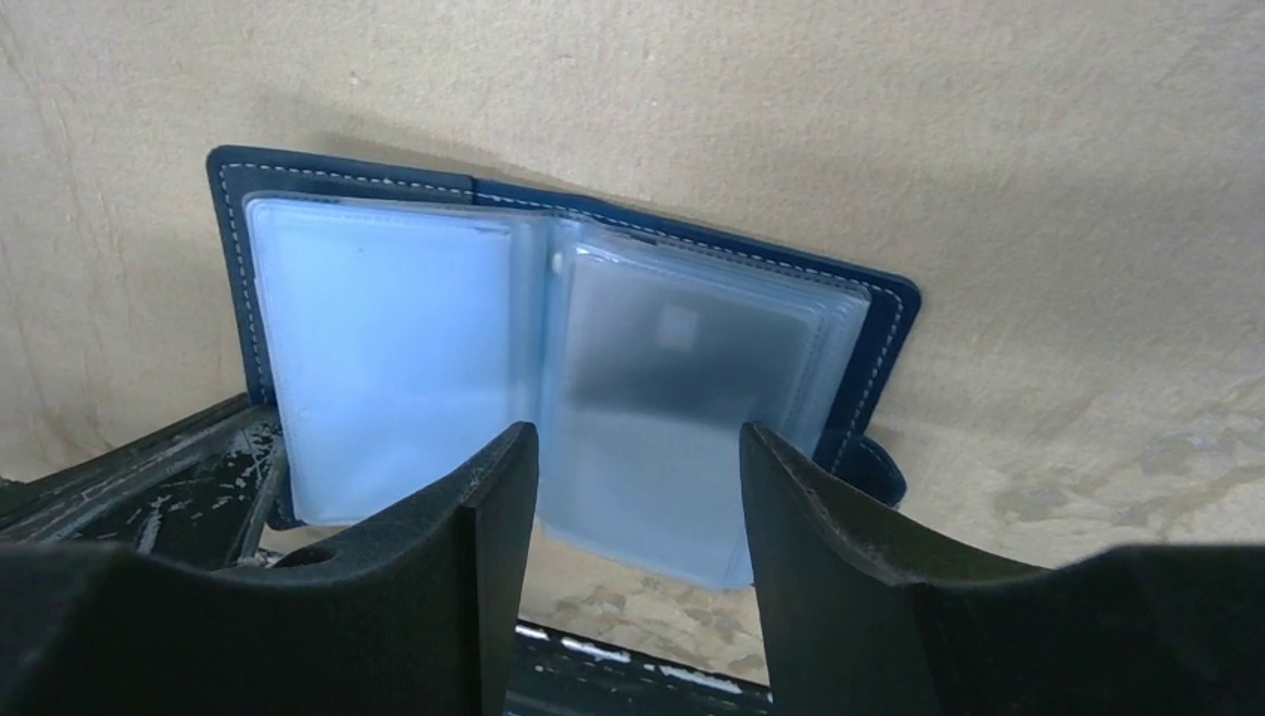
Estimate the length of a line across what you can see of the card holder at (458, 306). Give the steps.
Actual span ~ 15.0 cm
Edges: (242, 333), (864, 420)
Apparent span = sqrt((864 - 242)**2 + (420 - 333)**2) = 628 px
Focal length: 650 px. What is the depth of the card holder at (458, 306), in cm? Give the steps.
Depth = focal length * actual span / apparent span = 650 * 15.0 / 628 = 15.5 cm
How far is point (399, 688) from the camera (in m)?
0.066
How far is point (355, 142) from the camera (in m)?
0.153
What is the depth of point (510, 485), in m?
0.116
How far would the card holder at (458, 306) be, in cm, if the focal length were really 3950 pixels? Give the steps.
Depth = focal length * actual span / apparent span = 3950 * 15.0 / 628 = 94.3 cm
